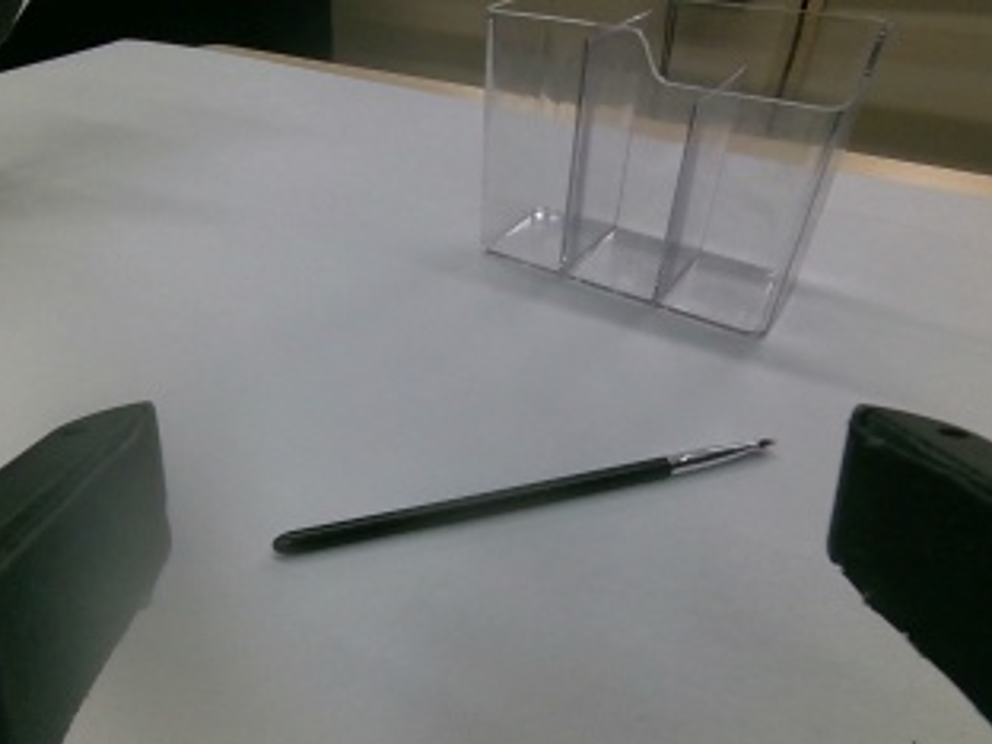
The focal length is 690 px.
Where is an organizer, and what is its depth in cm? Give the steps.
Pixel: (672, 106)
Endpoints: (485, 136), (826, 179)
Apparent size = √((826 − 485)² + (179 − 136)²) = 344 px
Physical size ≈ 12.5 cm
Depth = focal length × physical size / apparent size = 690 × 12.5 / 344 = 25.1 cm
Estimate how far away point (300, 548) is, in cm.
18.8
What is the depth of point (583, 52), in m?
0.24
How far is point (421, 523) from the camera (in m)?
0.19
